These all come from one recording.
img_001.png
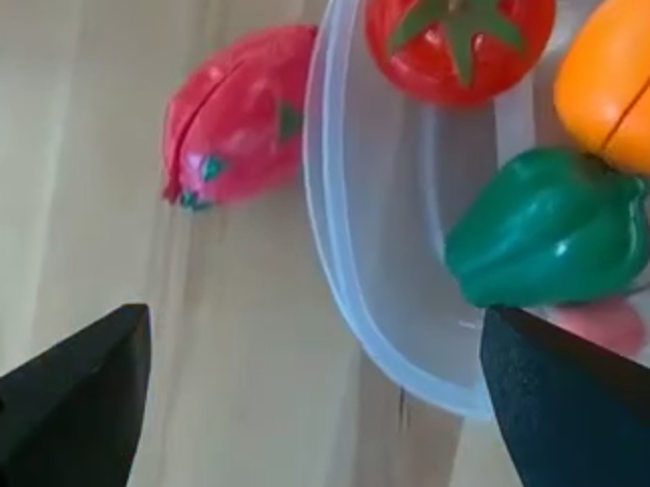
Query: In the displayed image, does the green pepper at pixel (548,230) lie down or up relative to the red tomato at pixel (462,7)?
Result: Down
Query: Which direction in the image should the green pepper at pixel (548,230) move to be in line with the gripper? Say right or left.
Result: Left
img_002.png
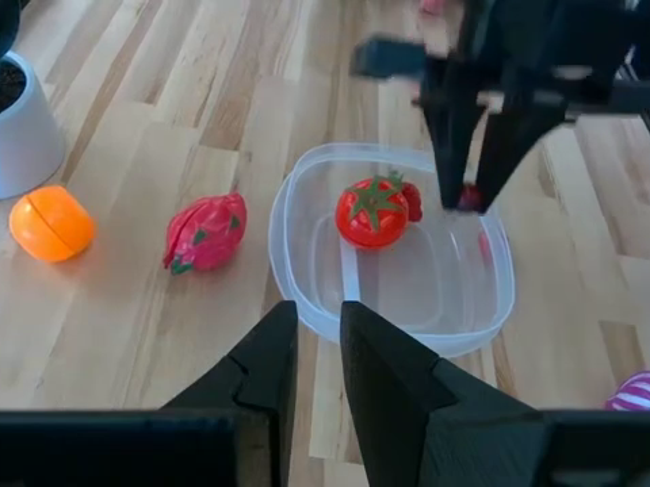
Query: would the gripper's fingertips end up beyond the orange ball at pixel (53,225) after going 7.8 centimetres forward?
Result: No
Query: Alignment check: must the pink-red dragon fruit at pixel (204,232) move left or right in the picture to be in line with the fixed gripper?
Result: Right
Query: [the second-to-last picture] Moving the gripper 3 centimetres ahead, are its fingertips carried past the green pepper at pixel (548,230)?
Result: No
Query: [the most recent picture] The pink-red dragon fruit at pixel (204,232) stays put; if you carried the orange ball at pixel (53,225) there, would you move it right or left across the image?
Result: Right
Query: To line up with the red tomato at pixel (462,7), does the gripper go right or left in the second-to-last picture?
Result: Right
